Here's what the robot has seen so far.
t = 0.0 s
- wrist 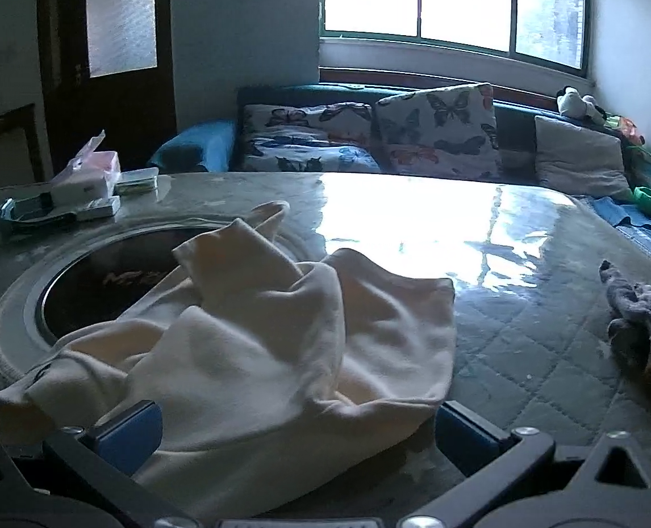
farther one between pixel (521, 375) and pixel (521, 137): pixel (521, 137)
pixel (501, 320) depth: 41.9 centimeters
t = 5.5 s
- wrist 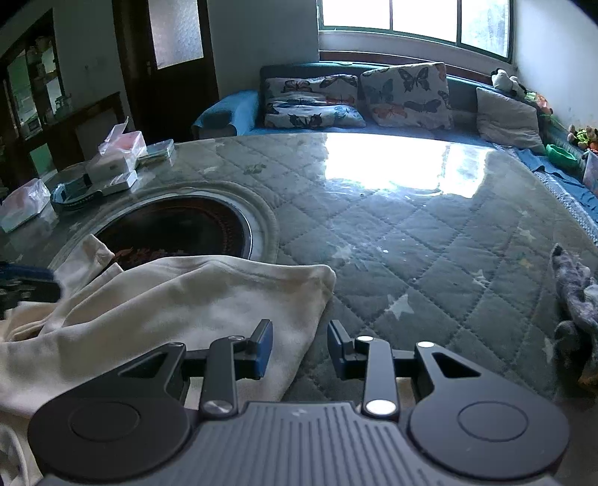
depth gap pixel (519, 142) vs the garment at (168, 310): 117.2 centimeters
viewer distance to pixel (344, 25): 185.1 centimeters
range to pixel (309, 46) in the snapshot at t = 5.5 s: 153.8 centimeters
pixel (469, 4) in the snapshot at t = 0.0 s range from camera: 250.7 centimeters
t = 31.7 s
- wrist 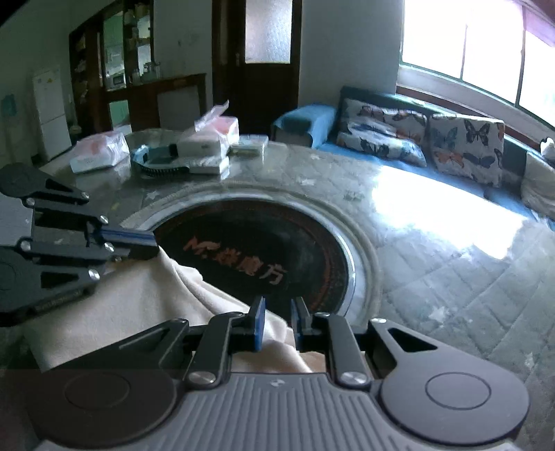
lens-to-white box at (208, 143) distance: 40.9 centimeters
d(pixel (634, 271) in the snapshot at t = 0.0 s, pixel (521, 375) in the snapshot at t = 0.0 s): 33.9 centimeters
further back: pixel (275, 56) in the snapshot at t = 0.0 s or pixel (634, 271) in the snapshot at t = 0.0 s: pixel (275, 56) in the snapshot at t = 0.0 s
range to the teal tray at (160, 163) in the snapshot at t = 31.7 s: 40.5 centimeters
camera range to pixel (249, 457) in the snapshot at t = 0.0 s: 18.5 centimeters
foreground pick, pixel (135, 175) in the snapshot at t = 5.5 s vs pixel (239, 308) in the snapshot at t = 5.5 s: pixel (239, 308) in the snapshot at t = 5.5 s
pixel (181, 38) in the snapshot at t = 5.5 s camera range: 166.9 centimeters
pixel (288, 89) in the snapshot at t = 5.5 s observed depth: 155.9 centimeters
